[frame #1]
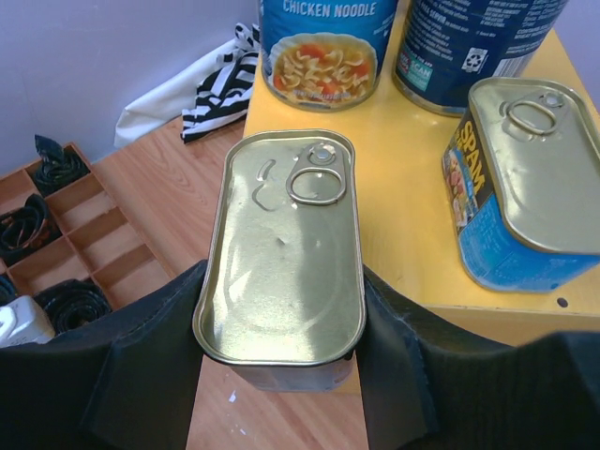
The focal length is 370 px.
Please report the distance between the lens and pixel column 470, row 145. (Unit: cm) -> 18.1
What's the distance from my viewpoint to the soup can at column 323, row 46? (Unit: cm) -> 20.2
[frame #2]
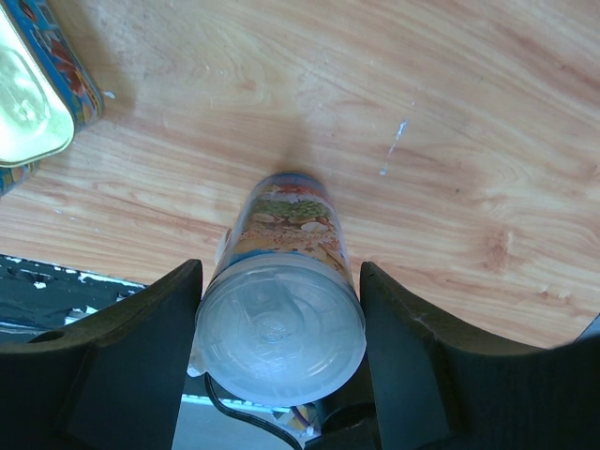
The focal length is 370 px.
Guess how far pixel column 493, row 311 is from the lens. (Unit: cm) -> 35.2
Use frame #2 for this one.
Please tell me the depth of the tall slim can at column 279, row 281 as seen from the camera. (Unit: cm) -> 12.7
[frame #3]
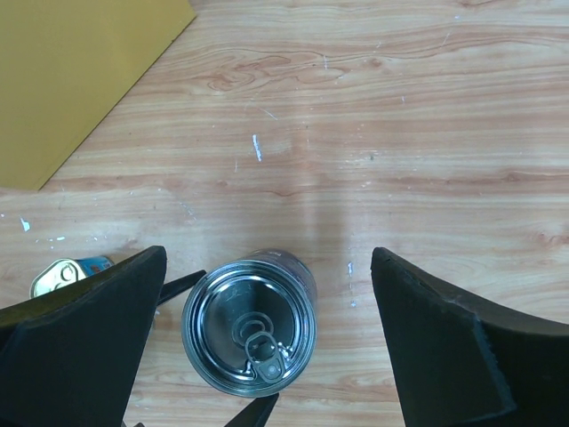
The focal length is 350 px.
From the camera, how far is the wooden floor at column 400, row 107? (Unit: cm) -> 31.7
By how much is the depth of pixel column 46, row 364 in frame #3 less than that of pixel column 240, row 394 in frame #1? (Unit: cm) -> 39.0
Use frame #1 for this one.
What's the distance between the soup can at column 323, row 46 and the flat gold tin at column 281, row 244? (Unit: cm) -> 13.0
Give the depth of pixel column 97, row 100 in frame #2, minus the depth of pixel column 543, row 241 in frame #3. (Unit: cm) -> -8.6
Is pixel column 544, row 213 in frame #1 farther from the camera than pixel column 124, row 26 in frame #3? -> no
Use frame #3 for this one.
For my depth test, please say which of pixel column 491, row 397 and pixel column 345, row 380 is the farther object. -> pixel column 345, row 380
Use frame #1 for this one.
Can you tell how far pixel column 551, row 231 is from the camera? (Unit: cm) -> 14.1
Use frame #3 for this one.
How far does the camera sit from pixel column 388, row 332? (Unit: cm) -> 12.6
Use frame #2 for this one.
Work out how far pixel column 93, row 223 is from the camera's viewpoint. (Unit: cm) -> 26.0
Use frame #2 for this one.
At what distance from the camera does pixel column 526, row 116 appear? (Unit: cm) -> 26.2
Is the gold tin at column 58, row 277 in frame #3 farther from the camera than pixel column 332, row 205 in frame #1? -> yes
